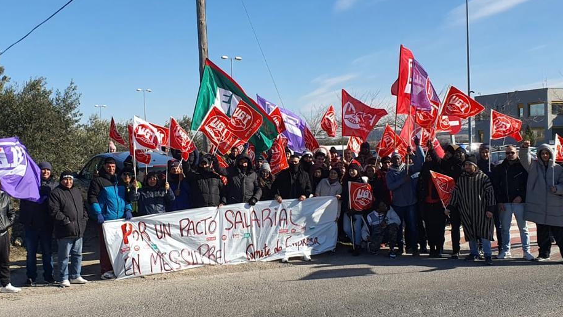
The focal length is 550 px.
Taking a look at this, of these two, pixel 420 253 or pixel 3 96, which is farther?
pixel 3 96

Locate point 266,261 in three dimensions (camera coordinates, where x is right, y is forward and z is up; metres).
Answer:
(-0.25, 9.29, -1.76)

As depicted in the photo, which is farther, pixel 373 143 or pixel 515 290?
pixel 373 143

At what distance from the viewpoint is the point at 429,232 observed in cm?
919

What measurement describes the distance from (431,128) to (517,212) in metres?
2.86

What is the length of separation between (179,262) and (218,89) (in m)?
3.43

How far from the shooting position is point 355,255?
9495 millimetres

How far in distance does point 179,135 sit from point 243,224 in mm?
2449

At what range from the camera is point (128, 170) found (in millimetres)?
8956

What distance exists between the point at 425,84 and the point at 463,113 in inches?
39.7

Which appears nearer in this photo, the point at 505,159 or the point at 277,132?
the point at 505,159

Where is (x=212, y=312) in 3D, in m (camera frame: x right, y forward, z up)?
(-0.78, 6.07, -1.74)

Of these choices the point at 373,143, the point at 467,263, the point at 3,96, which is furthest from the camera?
the point at 373,143

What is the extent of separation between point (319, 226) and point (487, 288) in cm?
352

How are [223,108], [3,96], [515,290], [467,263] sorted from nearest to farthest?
[515,290] → [467,263] → [223,108] → [3,96]

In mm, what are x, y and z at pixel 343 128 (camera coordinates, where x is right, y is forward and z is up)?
(1476, 13118, 701)

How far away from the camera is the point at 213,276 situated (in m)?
8.09

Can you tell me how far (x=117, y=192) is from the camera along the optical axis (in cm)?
831

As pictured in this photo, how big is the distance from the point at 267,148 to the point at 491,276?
247 inches

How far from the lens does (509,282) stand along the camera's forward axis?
7.23 m

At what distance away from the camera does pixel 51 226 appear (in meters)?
7.96

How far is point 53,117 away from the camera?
1496 cm

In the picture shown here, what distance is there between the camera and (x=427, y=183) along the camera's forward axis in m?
9.20
